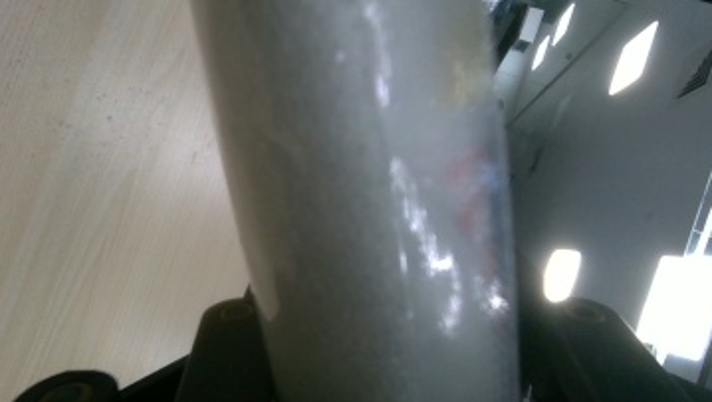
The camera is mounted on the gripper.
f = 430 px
The surface at (44, 16) lies at roughly 18.1 cm from the camera.
Between the surface at (58, 26) and the surface at (582, 54), the object deeper in the scene is the surface at (582, 54).
From the look of it, the surface at (4, 36) is 16.7 cm from the camera.
In the comparison between the surface at (179, 159) and the surface at (588, 242), the closer to the camera is the surface at (179, 159).
The distance from the camera to the surface at (635, 141) is 214.5 cm.
The real-world distance between the surface at (44, 16) and the surface at (4, 36) is approximately 2.0 cm.
